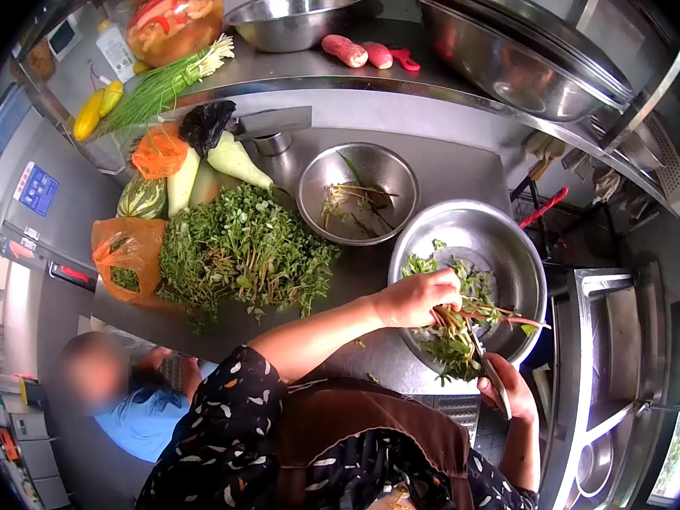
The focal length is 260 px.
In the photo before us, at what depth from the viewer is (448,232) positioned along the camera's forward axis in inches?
24.34

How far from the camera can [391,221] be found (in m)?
0.656

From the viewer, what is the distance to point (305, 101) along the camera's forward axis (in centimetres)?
68.3

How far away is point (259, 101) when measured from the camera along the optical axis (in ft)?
2.318

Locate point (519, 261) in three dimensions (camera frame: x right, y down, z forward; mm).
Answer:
(439, 11, 532)

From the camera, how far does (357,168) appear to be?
25.93 inches

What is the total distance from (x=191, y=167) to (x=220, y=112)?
20.0cm

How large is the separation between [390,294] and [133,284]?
629mm

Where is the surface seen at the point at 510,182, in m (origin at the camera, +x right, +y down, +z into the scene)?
(0.661, -0.293, 0.831)

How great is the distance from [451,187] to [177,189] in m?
0.812

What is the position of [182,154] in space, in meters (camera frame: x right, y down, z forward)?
(-0.480, -0.312, 0.651)

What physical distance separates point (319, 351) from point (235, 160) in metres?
0.583

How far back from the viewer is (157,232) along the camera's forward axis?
1.823 feet

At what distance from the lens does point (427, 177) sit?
28.37 inches

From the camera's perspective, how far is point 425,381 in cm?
53.2

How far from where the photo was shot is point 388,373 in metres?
0.542

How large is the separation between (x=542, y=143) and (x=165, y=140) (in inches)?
44.97
